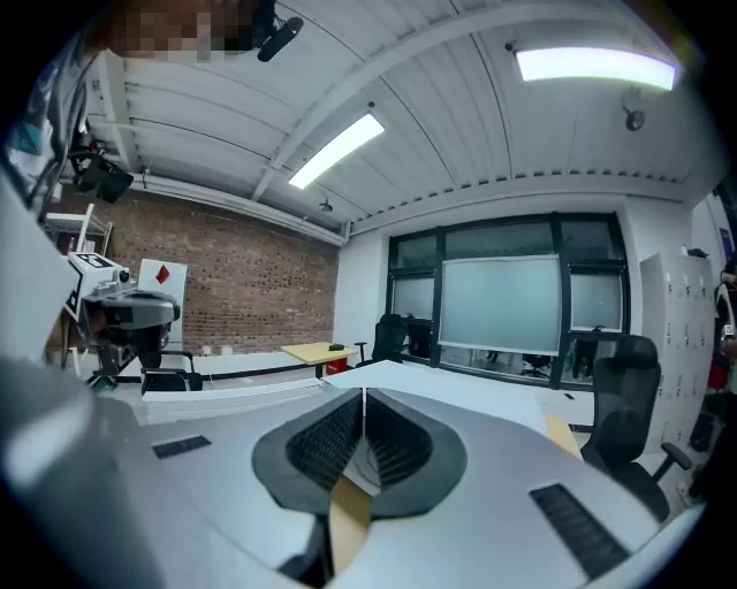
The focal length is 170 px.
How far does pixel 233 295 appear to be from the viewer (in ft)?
7.556

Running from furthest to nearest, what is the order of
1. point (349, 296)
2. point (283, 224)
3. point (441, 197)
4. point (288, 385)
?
point (349, 296)
point (283, 224)
point (441, 197)
point (288, 385)

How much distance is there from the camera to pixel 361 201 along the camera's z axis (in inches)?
104.20

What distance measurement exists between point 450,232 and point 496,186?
100.7cm

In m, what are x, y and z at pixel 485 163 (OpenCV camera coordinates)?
(1.390, -1.587, 1.463)

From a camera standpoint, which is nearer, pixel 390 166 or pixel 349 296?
pixel 390 166

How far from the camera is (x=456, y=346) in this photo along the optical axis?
7.806ft

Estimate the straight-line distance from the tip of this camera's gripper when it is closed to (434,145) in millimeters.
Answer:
2254

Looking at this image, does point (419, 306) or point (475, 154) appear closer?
point (475, 154)

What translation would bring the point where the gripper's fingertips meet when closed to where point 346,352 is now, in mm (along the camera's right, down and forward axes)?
(-191, 493, 1704)

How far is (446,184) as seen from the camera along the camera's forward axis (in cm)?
198.0

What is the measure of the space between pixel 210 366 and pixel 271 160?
9.648ft

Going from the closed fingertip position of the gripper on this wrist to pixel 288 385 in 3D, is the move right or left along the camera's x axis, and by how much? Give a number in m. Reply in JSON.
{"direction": "left", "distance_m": 0.160}

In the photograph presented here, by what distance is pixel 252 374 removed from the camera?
8.114ft

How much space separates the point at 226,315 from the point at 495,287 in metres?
3.926

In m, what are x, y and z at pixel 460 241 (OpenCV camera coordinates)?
(1.519, -0.964, 2.500)

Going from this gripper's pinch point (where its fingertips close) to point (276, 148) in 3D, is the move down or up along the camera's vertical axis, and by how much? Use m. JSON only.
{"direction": "up", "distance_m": 1.828}

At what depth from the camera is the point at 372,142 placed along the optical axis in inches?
57.63

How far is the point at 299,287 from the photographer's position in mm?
3148

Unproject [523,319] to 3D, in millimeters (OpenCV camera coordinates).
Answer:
(2064, 233, 1807)

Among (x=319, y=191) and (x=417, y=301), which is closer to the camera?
(x=319, y=191)

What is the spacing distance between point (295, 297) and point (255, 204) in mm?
1694

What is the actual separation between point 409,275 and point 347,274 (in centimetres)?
128.1

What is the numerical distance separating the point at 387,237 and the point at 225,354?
11.249 ft

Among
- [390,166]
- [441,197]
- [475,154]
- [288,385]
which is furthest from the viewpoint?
[441,197]

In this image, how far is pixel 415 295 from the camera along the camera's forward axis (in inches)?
115.43

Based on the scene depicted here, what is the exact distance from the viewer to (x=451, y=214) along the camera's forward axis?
221.3 centimetres
